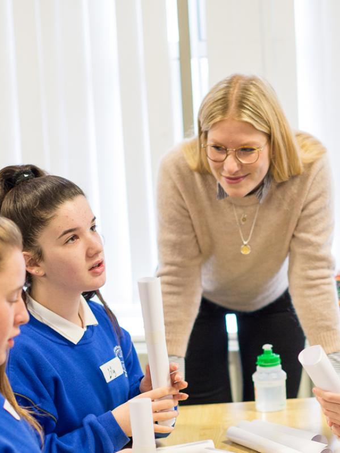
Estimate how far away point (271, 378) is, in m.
2.123
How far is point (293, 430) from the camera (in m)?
1.905
